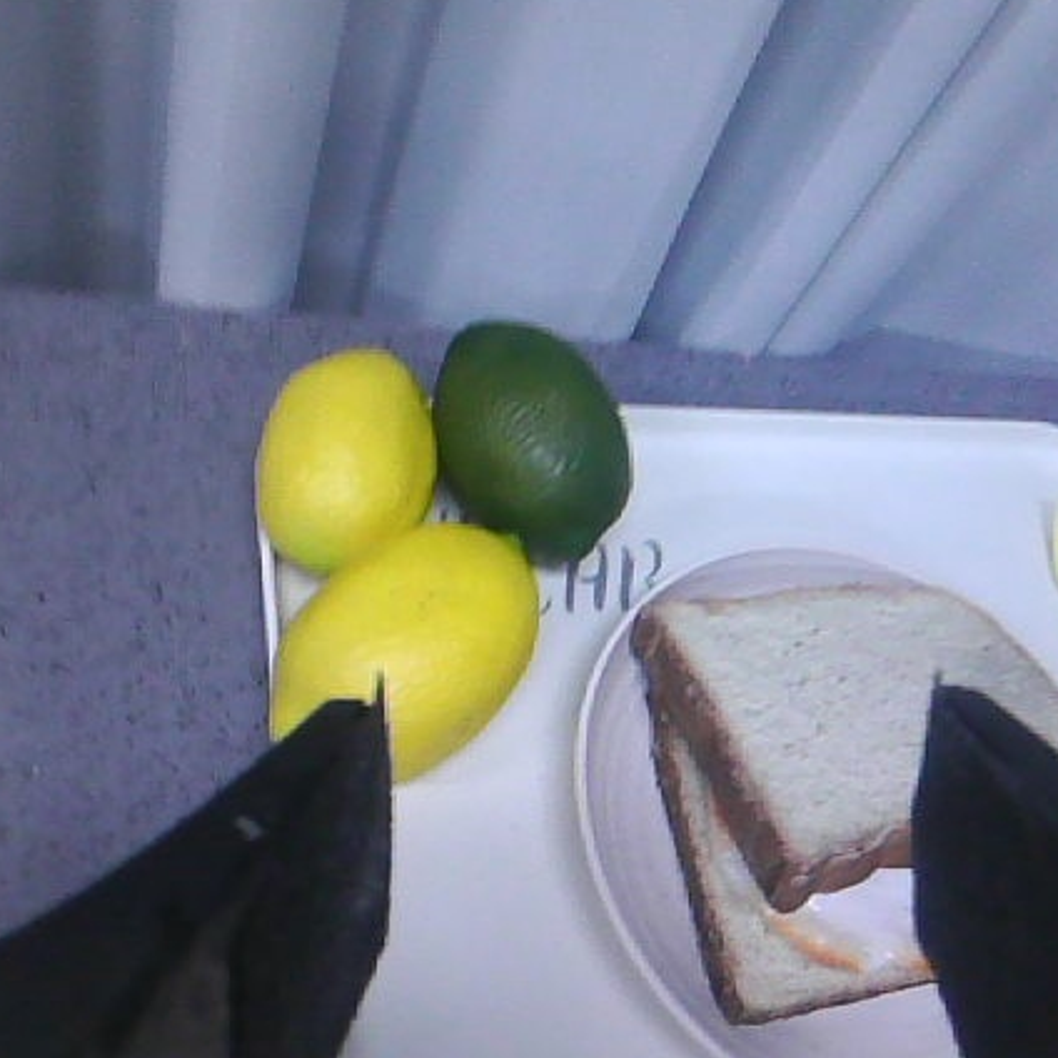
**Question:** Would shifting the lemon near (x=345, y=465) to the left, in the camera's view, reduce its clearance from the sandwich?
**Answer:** no

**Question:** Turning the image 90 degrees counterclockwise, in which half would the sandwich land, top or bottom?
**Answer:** top

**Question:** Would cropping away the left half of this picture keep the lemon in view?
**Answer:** no

